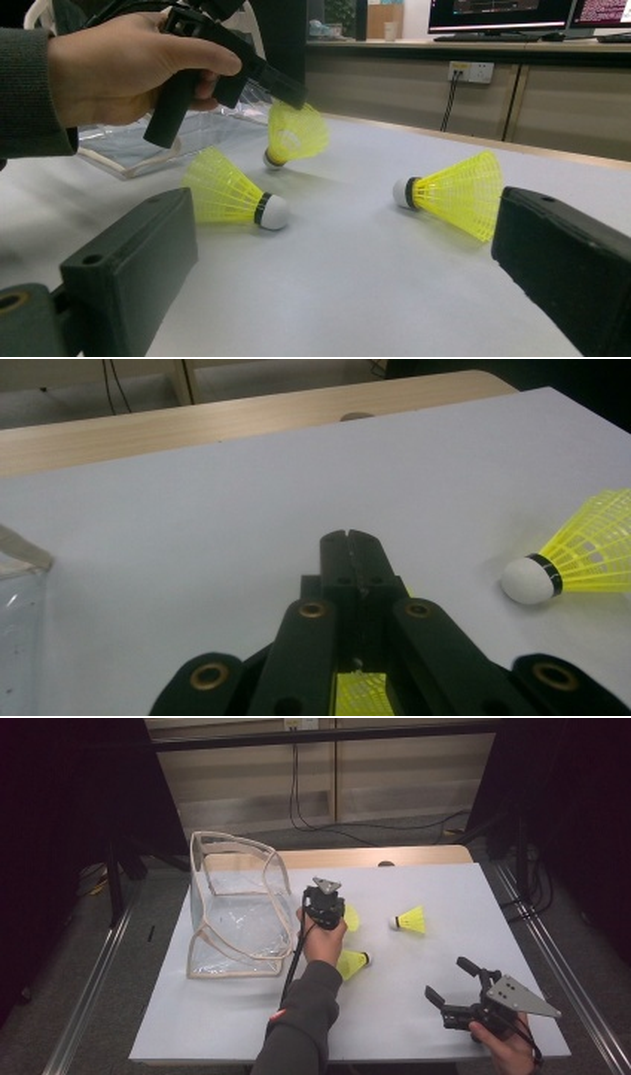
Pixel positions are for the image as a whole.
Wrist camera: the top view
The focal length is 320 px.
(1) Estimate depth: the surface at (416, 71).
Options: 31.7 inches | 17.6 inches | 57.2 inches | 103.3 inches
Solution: 57.2 inches
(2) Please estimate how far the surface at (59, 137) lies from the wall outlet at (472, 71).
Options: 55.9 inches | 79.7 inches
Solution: 55.9 inches
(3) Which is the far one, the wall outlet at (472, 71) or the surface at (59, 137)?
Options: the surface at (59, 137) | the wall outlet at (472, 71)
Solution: the wall outlet at (472, 71)
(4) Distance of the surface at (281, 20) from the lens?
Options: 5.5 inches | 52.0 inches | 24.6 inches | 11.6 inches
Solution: 52.0 inches
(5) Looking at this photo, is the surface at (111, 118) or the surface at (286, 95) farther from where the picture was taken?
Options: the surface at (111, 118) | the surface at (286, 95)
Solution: the surface at (286, 95)
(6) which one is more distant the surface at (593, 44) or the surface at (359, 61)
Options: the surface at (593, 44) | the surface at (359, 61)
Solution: the surface at (359, 61)
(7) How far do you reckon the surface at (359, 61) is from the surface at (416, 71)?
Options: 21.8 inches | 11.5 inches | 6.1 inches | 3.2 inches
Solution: 11.5 inches
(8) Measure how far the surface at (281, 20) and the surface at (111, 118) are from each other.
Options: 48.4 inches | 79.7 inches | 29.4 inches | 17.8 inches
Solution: 48.4 inches
